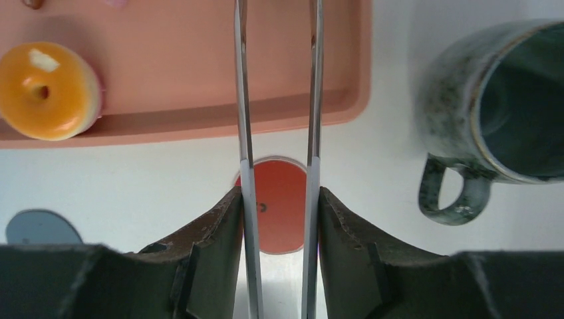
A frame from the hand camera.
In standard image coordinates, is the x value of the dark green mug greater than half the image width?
yes
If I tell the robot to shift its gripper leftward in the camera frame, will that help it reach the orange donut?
yes
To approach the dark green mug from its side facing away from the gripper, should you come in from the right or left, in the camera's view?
right
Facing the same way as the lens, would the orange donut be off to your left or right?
left
